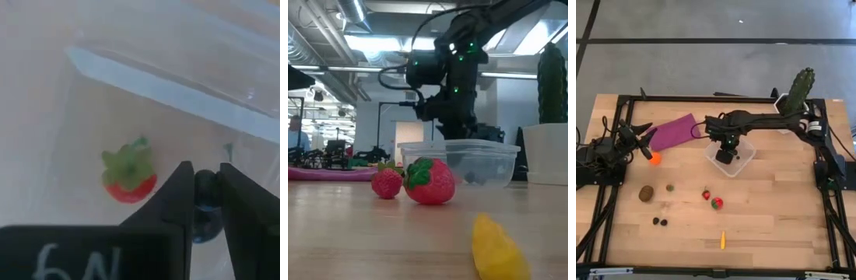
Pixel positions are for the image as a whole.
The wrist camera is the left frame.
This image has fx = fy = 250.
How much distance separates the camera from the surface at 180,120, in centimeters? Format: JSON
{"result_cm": 13.9}

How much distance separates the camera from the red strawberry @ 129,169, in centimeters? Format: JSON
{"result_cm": 14.5}

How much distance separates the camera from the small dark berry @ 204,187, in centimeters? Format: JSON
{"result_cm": 9.8}

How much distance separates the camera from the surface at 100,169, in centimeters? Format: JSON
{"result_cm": 15.5}

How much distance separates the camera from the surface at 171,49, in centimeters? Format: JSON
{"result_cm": 13.1}

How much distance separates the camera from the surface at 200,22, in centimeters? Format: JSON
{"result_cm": 12.5}

